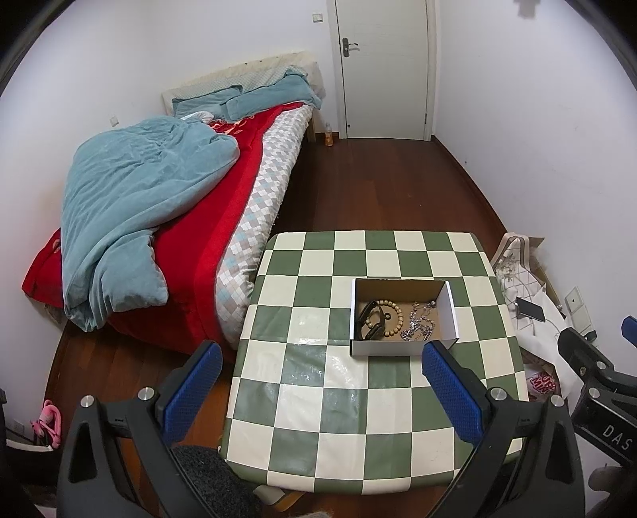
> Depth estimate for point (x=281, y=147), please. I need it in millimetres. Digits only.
1035
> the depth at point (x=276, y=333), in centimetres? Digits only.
45.9
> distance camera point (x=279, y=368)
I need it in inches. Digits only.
16.2
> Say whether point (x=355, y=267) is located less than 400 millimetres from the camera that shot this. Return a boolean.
false
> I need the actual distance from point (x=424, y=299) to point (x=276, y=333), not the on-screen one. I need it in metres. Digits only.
0.301
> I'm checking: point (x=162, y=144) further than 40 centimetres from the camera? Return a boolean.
true
